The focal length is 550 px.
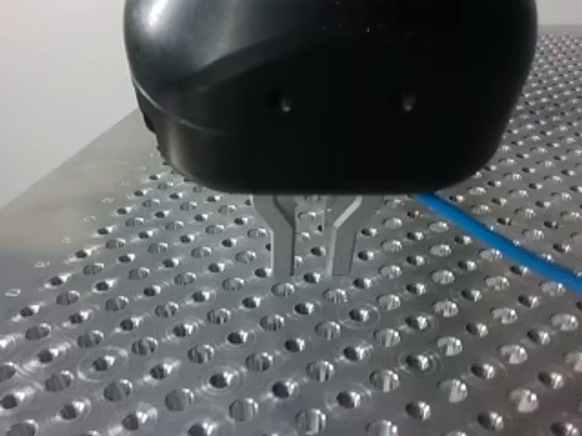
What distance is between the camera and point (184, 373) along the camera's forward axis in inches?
6.89

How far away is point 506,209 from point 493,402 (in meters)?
0.127

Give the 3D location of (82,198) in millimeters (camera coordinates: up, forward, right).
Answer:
(10, 284, -108)

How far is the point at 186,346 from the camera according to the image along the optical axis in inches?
7.34

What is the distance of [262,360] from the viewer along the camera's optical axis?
18.2 centimetres

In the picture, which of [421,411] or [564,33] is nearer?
[421,411]

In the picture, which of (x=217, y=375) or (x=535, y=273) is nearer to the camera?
(x=217, y=375)

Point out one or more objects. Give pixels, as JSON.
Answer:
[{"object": "blue cable", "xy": [535, 264]}]

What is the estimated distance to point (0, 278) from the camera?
0.221 metres

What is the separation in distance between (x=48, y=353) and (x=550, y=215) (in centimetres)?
22.4

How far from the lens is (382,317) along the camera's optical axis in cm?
20.0

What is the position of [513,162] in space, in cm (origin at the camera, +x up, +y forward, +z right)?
(3.1, 31.9, 12.5)

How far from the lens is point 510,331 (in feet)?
0.634

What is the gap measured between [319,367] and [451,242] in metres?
0.096

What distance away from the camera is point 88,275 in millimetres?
224

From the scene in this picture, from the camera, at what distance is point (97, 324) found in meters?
0.196

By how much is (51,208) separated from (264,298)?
0.438ft

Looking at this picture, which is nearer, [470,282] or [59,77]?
[470,282]
